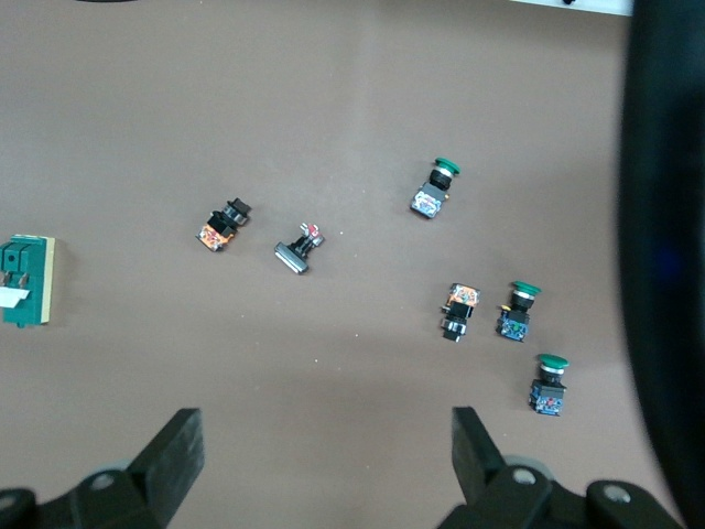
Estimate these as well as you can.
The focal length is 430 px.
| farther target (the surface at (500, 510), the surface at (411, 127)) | the surface at (411, 127) |
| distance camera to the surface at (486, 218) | 0.599 m |
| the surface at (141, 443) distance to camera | 0.609 m |
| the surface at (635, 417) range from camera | 0.606 m |
